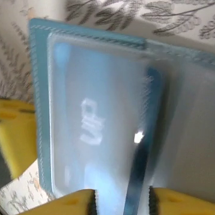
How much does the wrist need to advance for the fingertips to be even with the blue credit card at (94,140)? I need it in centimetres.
1.8 cm

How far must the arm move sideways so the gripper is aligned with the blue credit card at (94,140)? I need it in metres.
left 0.012 m

